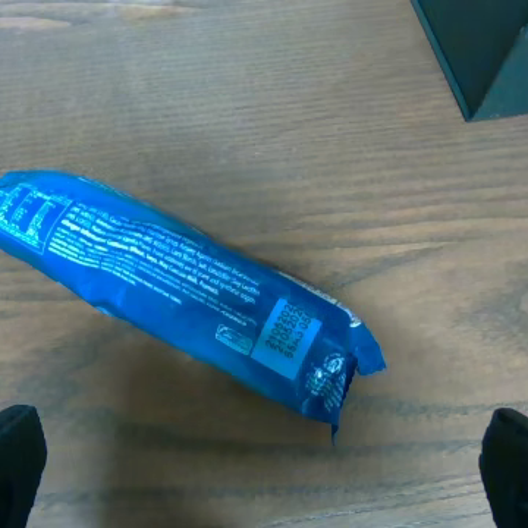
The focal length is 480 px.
What is the separation between the fingertips and the blue packet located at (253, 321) in metres?
Answer:
Approx. 0.071 m
